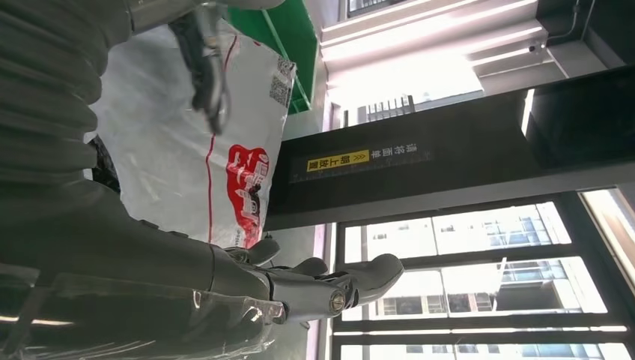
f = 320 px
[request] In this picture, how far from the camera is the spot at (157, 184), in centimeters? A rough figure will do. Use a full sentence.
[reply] Looking through the camera, the spot at (157, 184) is about 29 cm away.
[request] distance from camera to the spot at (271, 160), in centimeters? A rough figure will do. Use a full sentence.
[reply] The range from the camera to the spot at (271, 160) is 42 cm.
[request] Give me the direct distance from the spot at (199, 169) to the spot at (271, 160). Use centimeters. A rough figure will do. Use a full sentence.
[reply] From the spot at (199, 169) to the spot at (271, 160) it is 11 cm.
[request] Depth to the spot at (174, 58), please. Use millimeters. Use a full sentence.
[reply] The spot at (174, 58) lies at roughly 315 mm from the camera.
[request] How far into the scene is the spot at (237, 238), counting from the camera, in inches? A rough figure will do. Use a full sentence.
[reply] The camera sees the spot at (237, 238) at a depth of 15 in.
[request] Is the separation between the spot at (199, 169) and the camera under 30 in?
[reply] yes
